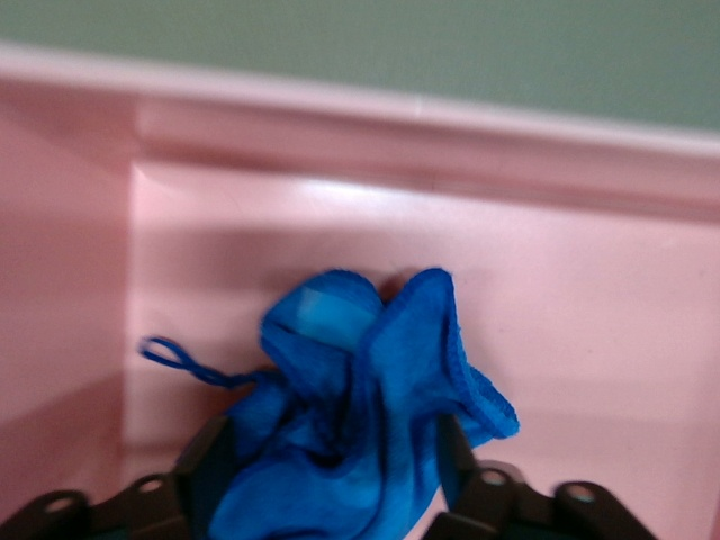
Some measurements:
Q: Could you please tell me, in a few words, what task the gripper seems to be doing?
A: Picking up or placing a cloth
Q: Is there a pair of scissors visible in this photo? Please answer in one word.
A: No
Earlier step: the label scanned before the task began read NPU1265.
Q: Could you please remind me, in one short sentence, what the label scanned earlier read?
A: The label read NPU1265.
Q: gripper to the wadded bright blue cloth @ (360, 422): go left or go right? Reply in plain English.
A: For the wadded bright blue cloth @ (360, 422), it's right.
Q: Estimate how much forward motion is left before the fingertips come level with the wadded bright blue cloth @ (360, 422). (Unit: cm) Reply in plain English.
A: Roughly 1.9 centimeters.
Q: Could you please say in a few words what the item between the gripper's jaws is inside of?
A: A pink container
